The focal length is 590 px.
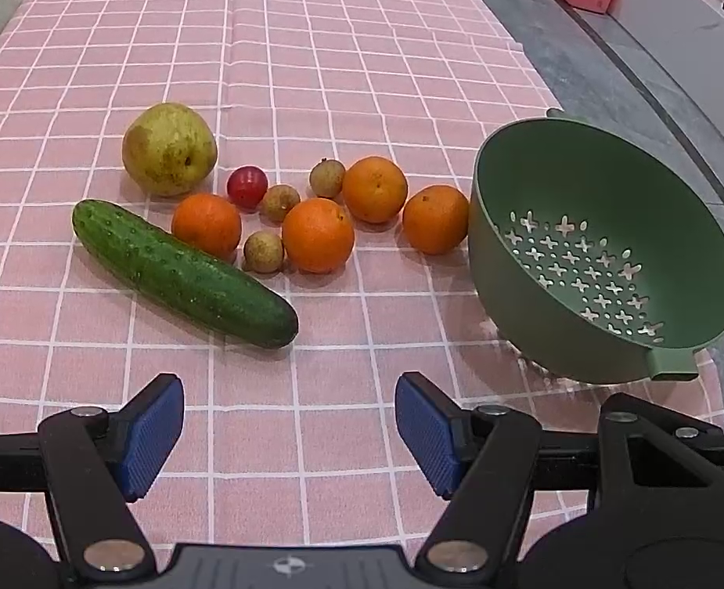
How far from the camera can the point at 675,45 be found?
5.280 feet

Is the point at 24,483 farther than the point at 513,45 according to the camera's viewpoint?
No

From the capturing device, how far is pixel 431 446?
4.55 inches

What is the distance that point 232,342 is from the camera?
327mm

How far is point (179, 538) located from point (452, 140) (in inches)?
14.91

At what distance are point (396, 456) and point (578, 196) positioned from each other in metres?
0.251

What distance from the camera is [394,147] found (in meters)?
0.468

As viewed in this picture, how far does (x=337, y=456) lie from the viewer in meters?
0.298

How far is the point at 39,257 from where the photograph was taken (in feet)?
1.095

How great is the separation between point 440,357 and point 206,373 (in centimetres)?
13.7

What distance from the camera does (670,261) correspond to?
393 mm

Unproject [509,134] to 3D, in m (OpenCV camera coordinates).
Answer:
(0.101, -0.105, 0.375)

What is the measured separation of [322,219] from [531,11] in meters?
1.784

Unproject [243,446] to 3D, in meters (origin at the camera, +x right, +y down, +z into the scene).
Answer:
(-0.060, 0.079, 0.291)

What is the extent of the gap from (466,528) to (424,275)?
318 millimetres

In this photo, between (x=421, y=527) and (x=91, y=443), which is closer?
(x=91, y=443)

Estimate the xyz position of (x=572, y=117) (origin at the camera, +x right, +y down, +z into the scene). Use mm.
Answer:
(157, -125, 396)

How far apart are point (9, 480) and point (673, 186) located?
434 millimetres

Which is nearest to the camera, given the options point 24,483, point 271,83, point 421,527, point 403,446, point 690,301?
point 24,483

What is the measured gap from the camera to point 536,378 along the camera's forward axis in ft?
1.150

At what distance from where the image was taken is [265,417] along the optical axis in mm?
303

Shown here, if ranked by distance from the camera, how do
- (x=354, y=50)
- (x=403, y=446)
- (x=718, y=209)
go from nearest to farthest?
(x=403, y=446) < (x=354, y=50) < (x=718, y=209)

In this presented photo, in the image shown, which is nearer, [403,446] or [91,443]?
[91,443]
